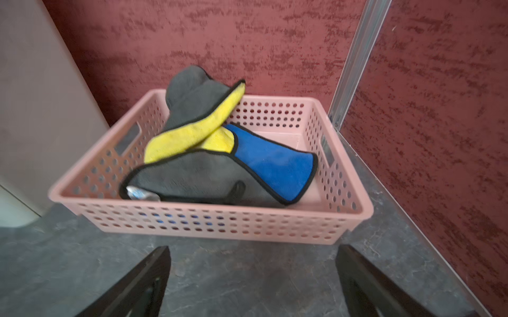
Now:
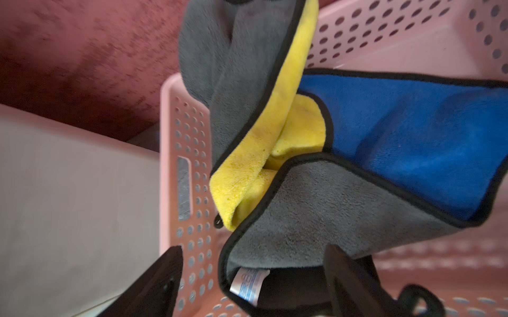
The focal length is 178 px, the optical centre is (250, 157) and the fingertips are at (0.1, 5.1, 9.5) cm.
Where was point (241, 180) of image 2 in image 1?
[171, 145]
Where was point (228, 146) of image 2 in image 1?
[174, 126]
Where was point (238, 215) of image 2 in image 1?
[160, 158]
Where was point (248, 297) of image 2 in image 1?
[137, 195]
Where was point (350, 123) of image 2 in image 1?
[248, 153]
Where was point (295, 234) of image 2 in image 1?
[190, 180]
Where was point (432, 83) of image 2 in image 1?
[289, 150]
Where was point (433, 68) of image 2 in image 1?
[291, 145]
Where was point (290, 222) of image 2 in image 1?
[191, 173]
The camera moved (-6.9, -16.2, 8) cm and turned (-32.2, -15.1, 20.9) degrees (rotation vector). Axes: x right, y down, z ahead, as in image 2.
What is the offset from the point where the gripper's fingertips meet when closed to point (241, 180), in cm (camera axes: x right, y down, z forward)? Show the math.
Same point in image 1: (171, 145)
Lens distortion: small
Without the rotation = (171, 145) rotated by (32.2, 15.1, -20.9) degrees = (196, 62)
Shift in y = 62 - 180 = -118 px
Pixels from centre = 62 - 157 = -95 px
Depth = (focal length * move down - pixels from centre * move ahead) / shift = (178 * (-16.2) - (-95) * 8) / (-118) = (-2883.6 - (-760)) / (-118) = -2123.6 / (-118) = 18.0 cm
Right of the camera = (x - centre x) * depth / focal length = (241 - 250) * 18.0 / 178 = -0.9 cm
Down from the camera = (y - centre y) * depth / focal length = (180 - 157) * 18.0 / 178 = 2.3 cm
Offset = (right, down, depth) - fingertips = (-0.9, 2.3, 18.0) - (0.1, 5.1, 9.5) = (-1.0, -2.8, 8.5) cm
If I closed now, would that point be between the fingertips? no
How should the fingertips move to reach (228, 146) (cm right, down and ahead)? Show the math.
Same point in image 1: (174, 126)
Lens distortion: small
Without the rotation = (174, 126) rotated by (32.2, 15.1, -20.9) degrees = (187, 39)
Shift in y = 39 - 146 = -107 px
Pixels from centre = 39 - 157 = -118 px
Depth = (focal length * move down - pixels from centre * move ahead) / shift = (178 * (-16.2) - (-118) * 8) / (-107) = (-2883.6 - (-944)) / (-107) = -1939.6 / (-107) = 18.1 cm
Right of the camera = (x - centre x) * depth / focal length = (228 - 250) * 18.1 / 178 = -2.2 cm
Down from the camera = (y - centre y) * depth / focal length = (146 - 157) * 18.1 / 178 = -1.1 cm
Offset = (right, down, depth) - fingertips = (-2.2, -1.1, 18.1) - (0.1, 5.1, 9.5) = (-2.3, -6.2, 8.6) cm
If I closed now, would that point be between the fingertips? no
